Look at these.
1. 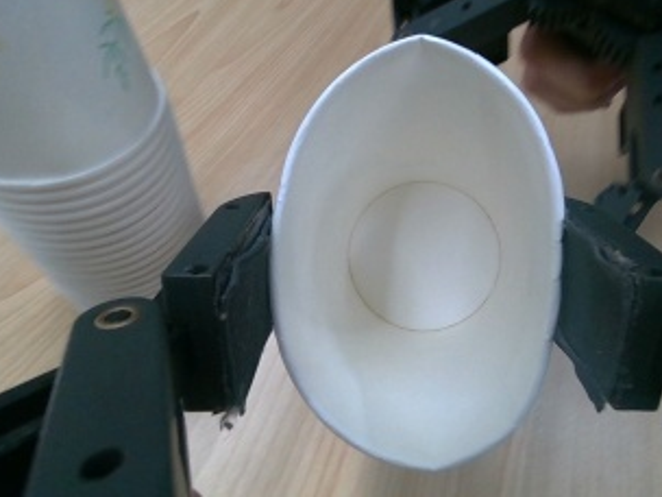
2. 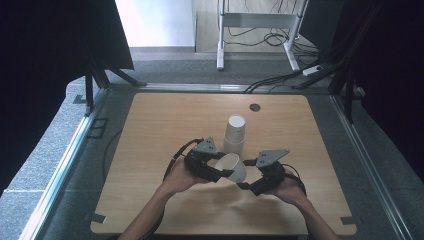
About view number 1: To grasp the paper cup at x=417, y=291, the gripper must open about 5.9 centimeters.
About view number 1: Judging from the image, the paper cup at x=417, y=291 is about 8.3 centimeters long.
